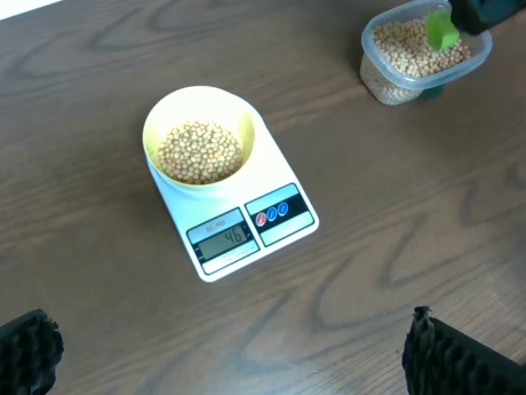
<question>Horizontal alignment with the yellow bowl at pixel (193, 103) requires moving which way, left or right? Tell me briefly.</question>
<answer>Easy: left.</answer>
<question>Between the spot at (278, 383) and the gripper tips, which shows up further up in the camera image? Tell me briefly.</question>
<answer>The gripper tips are further up in the camera image.</answer>
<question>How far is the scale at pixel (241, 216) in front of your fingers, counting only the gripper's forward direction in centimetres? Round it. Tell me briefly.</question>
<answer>Still 30 centimetres.</answer>
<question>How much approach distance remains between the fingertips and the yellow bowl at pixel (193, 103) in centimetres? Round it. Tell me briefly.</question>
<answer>About 35 centimetres along the axis.</answer>
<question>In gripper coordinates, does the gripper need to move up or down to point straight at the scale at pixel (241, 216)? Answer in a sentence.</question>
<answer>It's down.</answer>
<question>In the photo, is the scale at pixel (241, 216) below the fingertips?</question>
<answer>No.</answer>
